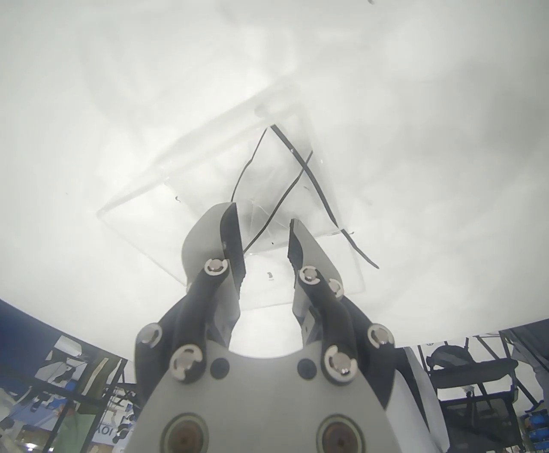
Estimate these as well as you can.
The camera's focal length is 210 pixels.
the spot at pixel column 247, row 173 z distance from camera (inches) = 4.5
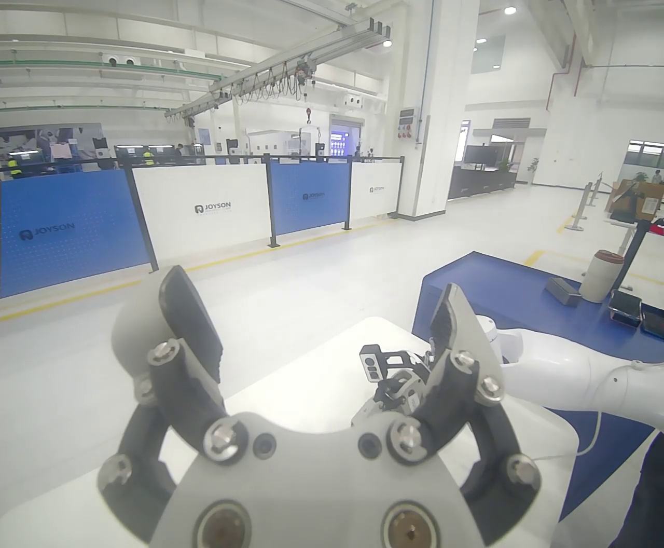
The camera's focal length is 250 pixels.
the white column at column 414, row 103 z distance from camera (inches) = 149.5
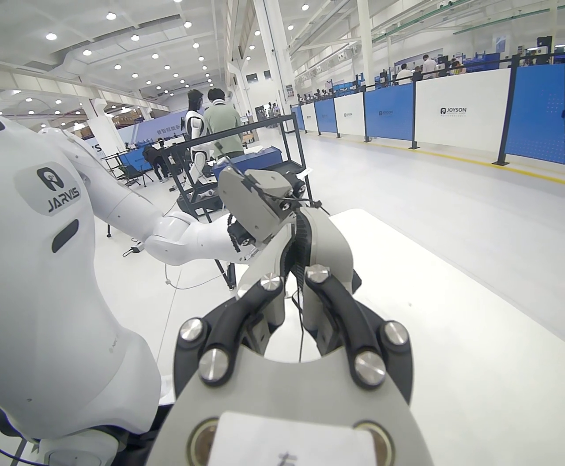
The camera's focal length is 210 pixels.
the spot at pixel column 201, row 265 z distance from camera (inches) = 83.3
